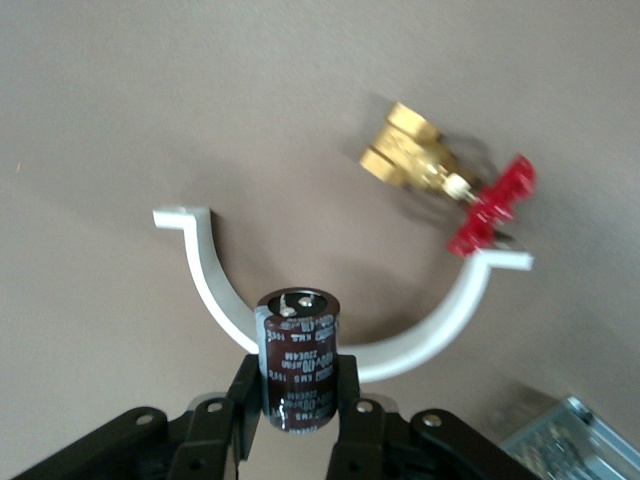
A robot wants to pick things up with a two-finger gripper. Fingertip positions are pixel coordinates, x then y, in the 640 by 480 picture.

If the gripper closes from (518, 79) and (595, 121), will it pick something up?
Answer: No

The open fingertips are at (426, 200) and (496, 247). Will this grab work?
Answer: Yes

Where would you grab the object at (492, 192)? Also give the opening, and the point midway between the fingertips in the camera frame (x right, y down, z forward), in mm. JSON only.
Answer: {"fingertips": [[447, 176], [512, 221]], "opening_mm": 38, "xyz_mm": [76, -22, 186]}

